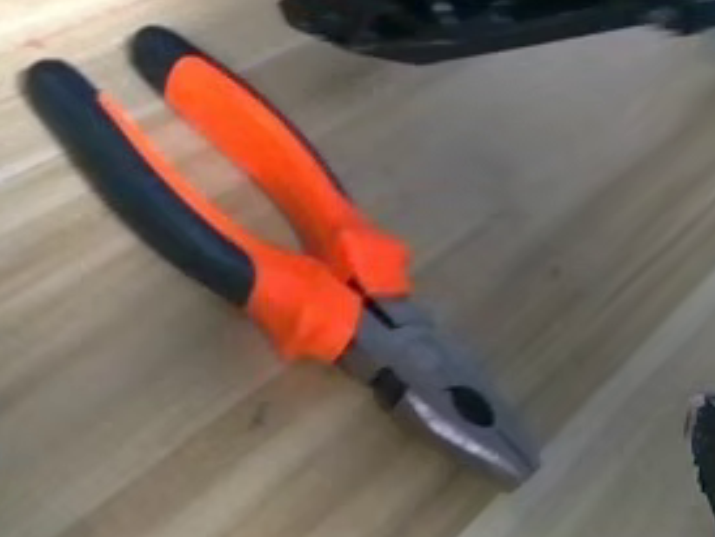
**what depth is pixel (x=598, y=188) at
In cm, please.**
34.3 centimeters.

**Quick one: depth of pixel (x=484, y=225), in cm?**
31.0 centimeters.

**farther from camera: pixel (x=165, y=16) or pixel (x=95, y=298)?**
Pixel (x=165, y=16).

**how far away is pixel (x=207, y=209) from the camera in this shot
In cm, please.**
24.6 centimeters.

